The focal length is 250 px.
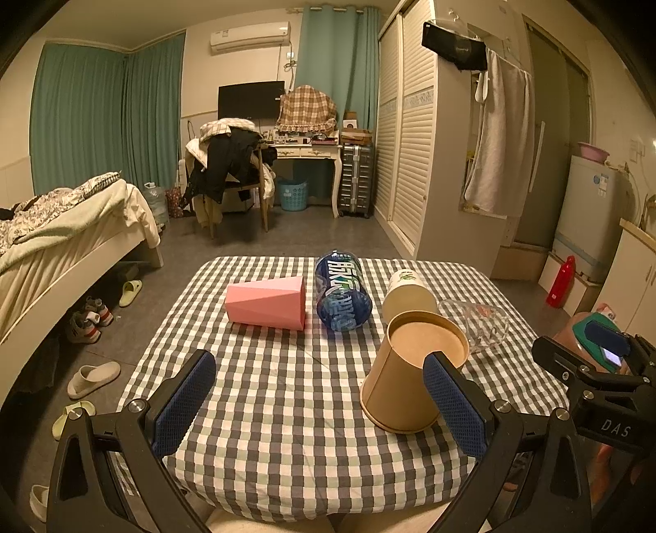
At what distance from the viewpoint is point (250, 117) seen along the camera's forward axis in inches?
86.20

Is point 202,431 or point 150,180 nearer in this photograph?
point 202,431

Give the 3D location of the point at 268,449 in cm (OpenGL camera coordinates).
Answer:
(-4.2, -14.1, -17.3)

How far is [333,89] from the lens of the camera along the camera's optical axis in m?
2.054

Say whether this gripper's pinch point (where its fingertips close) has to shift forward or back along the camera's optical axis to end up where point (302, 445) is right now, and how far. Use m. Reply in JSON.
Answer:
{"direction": "forward", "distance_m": 0.049}

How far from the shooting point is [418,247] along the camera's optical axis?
4.340ft

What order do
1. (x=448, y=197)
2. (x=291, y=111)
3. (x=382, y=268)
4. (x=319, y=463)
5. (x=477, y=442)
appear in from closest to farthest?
(x=477, y=442), (x=319, y=463), (x=382, y=268), (x=448, y=197), (x=291, y=111)

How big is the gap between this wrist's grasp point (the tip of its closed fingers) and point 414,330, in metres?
0.110

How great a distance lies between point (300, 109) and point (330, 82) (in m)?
0.468

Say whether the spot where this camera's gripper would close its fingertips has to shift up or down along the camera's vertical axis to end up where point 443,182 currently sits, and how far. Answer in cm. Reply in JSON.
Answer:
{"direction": "up", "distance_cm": 54.0}

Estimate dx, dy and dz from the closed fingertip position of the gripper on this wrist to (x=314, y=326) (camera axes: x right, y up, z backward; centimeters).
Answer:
(-0.5, -2.4, -18.9)

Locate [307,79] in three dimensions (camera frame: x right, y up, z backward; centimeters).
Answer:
(-11.5, 208.5, -201.0)

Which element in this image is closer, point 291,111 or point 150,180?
point 291,111

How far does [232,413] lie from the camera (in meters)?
0.202

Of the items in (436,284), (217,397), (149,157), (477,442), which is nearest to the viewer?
(477,442)

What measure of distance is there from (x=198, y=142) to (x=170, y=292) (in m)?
1.039

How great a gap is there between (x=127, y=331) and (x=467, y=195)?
6.093 ft

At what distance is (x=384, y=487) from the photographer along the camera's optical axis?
14.6 centimetres

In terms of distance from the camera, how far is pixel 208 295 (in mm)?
358

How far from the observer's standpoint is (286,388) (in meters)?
0.234

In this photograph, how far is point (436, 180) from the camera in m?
1.119

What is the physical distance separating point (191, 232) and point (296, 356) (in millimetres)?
2103

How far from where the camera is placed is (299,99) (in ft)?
6.739

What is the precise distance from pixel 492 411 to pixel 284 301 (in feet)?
0.801

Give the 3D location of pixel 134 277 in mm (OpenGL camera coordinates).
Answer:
(-1196, 20, -1319)

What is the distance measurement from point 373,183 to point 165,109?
8.840ft
